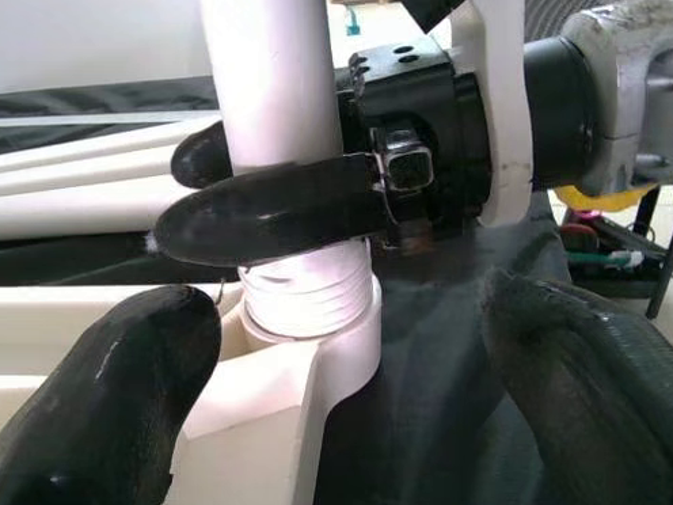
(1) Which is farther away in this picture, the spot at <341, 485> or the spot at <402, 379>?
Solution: the spot at <402, 379>
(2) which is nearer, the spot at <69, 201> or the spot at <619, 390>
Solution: the spot at <619, 390>
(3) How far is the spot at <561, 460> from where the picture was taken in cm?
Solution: 7.4cm
